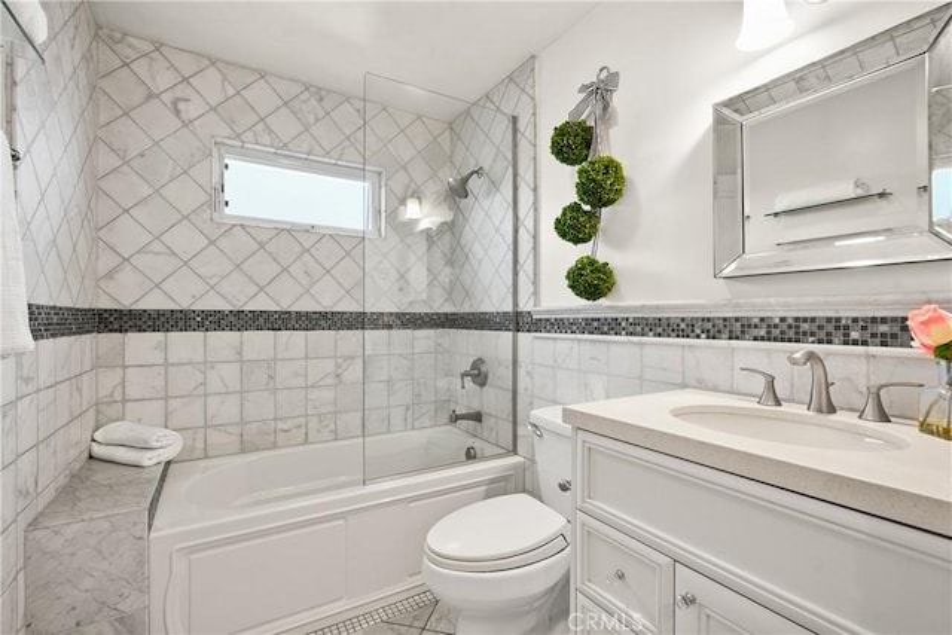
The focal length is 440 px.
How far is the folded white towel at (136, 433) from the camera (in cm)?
195.5
